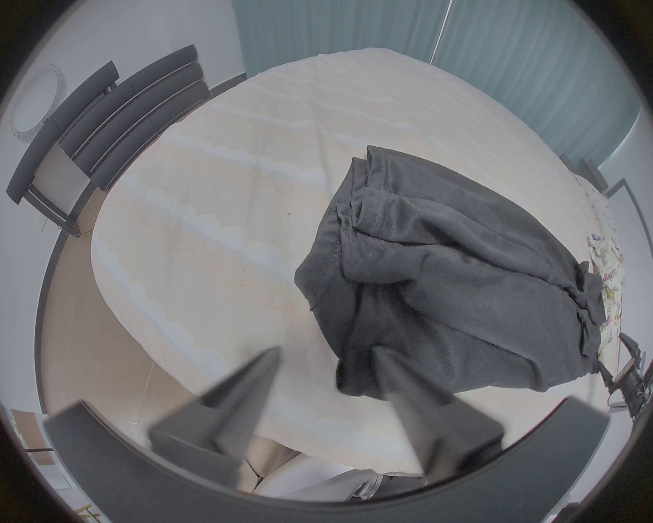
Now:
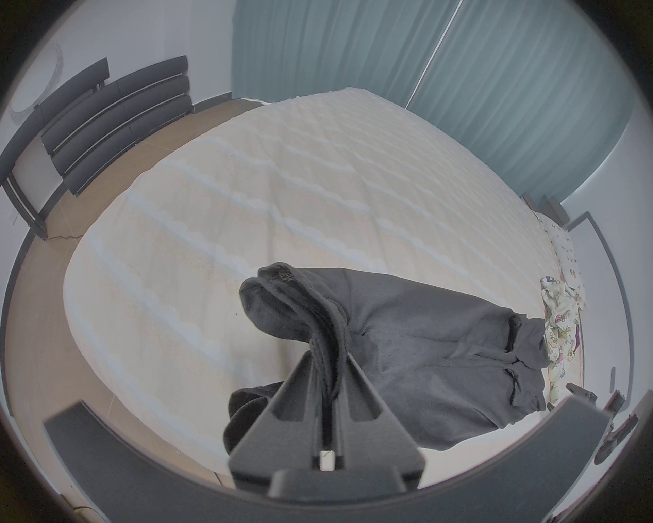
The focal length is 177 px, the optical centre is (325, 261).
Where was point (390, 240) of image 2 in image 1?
[445, 158]
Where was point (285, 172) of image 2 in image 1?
[324, 102]
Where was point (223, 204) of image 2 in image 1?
[265, 126]
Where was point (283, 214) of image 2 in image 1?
[330, 130]
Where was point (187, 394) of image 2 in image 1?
[222, 315]
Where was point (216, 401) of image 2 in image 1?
[260, 319]
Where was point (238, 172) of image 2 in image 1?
[277, 104]
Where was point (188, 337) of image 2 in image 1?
[229, 243]
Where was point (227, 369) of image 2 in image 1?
[278, 275]
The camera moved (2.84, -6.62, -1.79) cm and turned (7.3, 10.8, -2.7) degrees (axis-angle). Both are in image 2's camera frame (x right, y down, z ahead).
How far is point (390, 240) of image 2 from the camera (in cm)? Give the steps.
Same point in image 1: (445, 158)
Lens distortion: too large to triangulate
Depth ≈ 22.2 cm
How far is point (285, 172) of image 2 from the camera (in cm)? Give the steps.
Same point in image 1: (324, 102)
Lens distortion: too large to triangulate
Depth ≈ 23.4 cm
